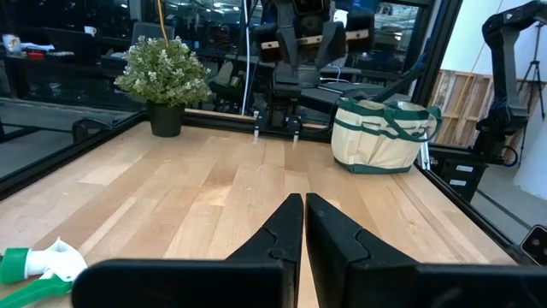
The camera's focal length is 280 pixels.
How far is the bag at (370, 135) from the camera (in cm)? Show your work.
Real span ≈ 21.0 cm
Edge pixels: (332, 133), (427, 140)
Apparent span = √((427 − 332)² + (140 − 133)²) = 95 px
Depth = focal length × real span / apparent span = 280 × 21.0 / 95 = 61.9 cm
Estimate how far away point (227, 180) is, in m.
0.511
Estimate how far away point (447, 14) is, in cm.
64.4
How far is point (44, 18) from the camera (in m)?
3.212
